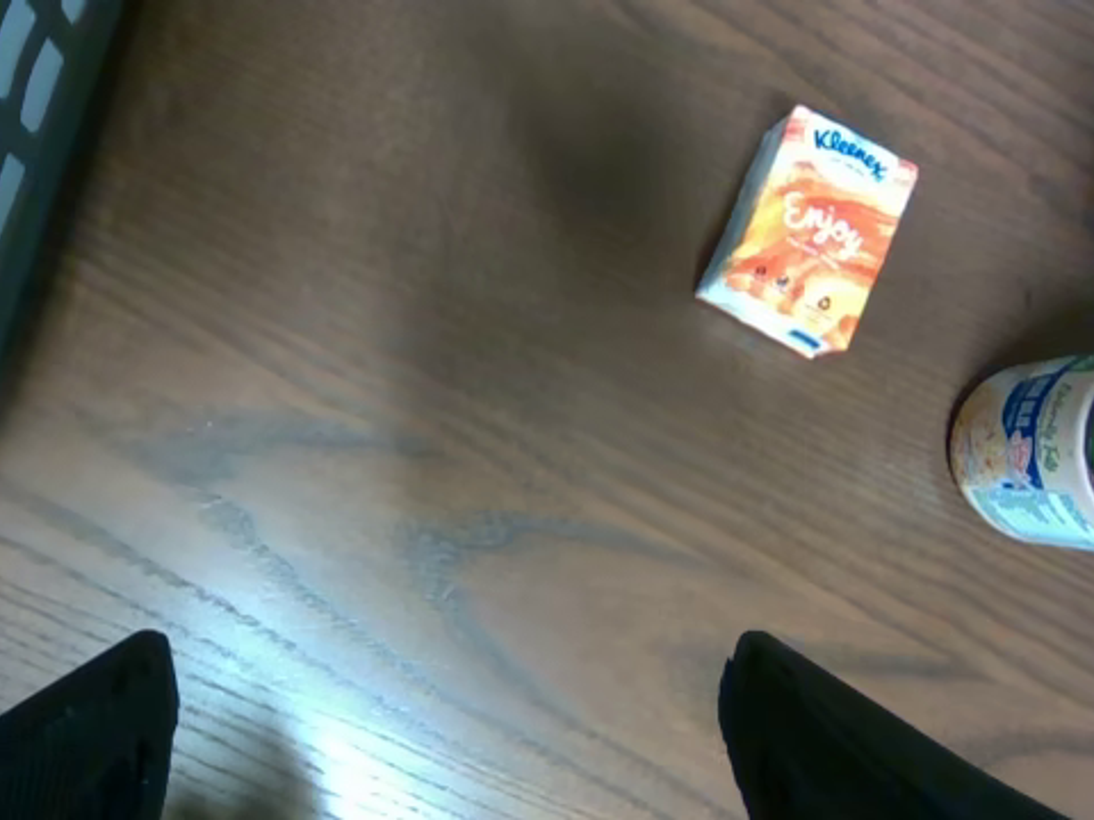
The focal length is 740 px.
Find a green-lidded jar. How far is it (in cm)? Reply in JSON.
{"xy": [1060, 429], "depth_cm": 22.9}
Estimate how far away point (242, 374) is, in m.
0.26
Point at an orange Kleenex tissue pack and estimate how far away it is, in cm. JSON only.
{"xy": [796, 263], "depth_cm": 24.9}
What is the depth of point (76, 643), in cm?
25.3
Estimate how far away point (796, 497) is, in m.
0.27
